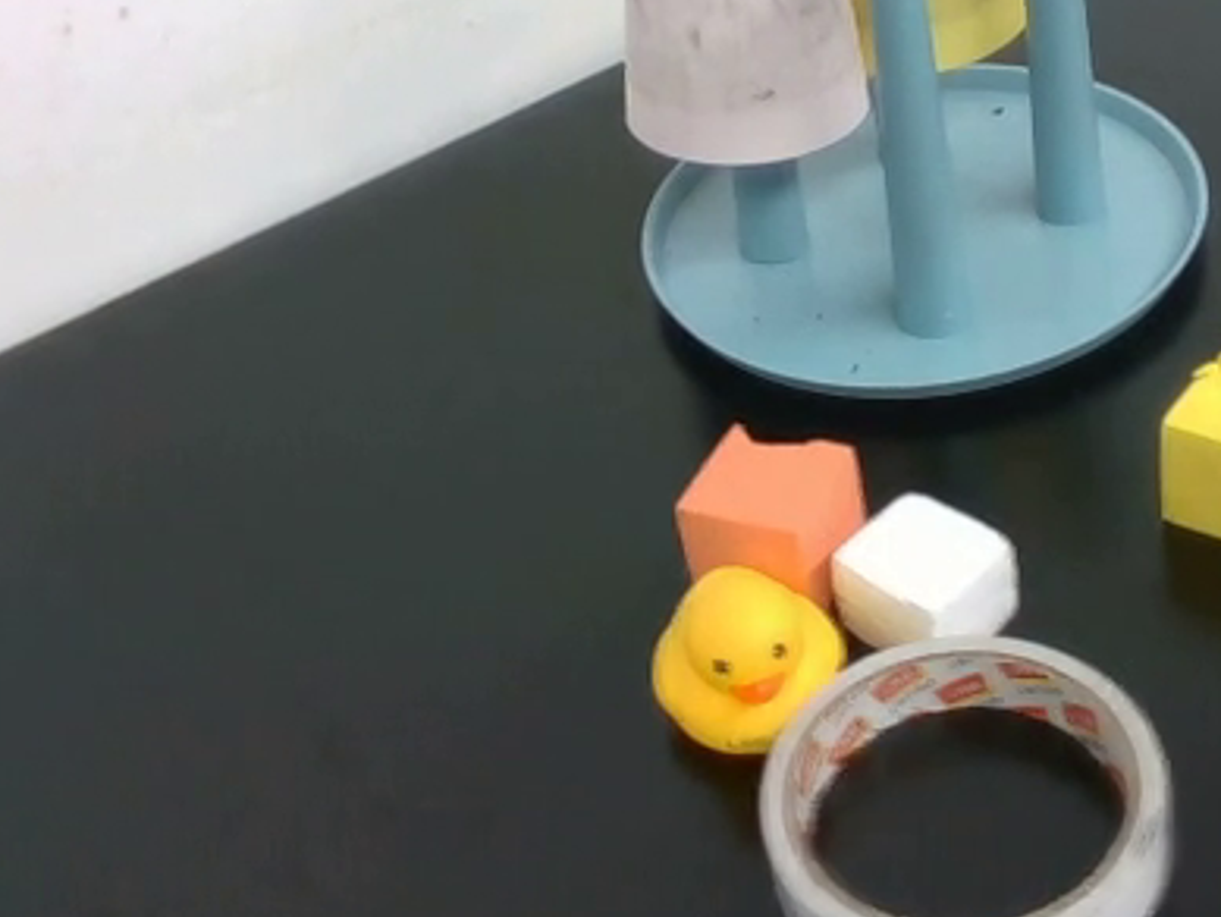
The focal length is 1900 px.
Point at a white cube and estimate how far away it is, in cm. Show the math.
Location: (921, 576)
Opposite edges: (832, 578), (1016, 555)
Size in the image = √((1016 - 832)² + (578 - 555)²) = 185 px
Actual size ≈ 4.8 cm
Distance from the camera = focal length × actual size / size in the image = 1900 × 4.8 / 185 = 49.3 cm
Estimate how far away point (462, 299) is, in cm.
66.3
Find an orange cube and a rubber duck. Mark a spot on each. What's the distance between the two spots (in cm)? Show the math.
Orange cube: pixel (773, 507), depth ≈ 49.9 cm
Rubber duck: pixel (745, 648), depth ≈ 46.7 cm
Difference in the image plane ≈ 3.3 cm
Depth difference = 49.9 - 46.7 = 3.2 cm
Straight-line distance = √(difference in the image plane² + depth difference²) = √(3.3² + 3.2²) = 4.6 cm
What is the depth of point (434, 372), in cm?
62.9
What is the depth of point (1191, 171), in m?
0.658
